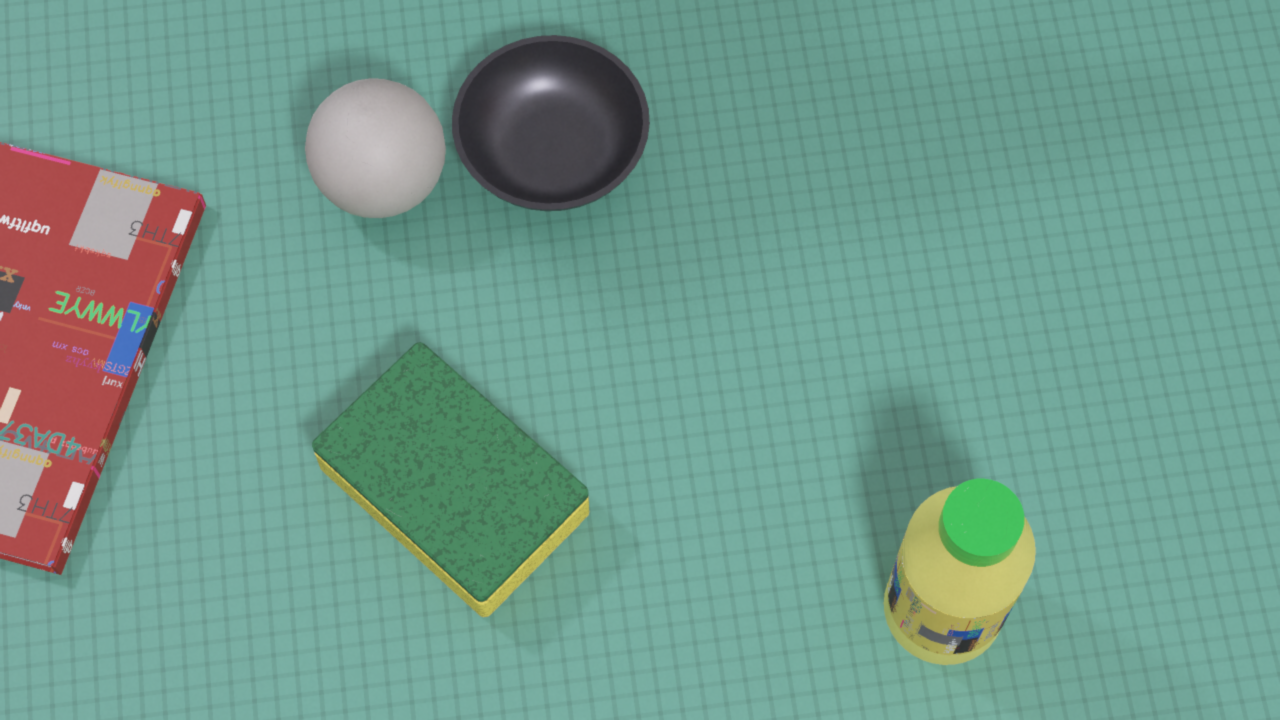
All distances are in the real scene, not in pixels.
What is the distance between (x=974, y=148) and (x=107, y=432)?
0.40 metres

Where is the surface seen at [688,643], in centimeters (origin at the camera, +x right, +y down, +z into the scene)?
(2.0, 11.6, 92.5)

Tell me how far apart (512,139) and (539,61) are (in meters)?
0.04

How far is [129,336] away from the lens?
0.96 metres

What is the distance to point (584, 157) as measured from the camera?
1.01 m

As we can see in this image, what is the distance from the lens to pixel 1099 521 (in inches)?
37.24

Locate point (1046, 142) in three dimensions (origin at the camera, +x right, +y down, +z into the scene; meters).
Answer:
(0.183, -0.098, 1.015)

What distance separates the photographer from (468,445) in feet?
3.04

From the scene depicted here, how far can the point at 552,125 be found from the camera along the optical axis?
1013 millimetres

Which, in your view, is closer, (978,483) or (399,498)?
(978,483)

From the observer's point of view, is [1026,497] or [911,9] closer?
[1026,497]

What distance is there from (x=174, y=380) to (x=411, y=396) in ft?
0.36

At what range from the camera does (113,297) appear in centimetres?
97.1

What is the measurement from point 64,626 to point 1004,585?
0.38m

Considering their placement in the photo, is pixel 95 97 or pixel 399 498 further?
pixel 95 97

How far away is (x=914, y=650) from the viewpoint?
3.009ft

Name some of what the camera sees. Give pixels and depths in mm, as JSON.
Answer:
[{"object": "sponge", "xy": [452, 478], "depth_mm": 922}, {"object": "ball", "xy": [375, 148], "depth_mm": 949}]

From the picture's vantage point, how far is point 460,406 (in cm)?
93.4
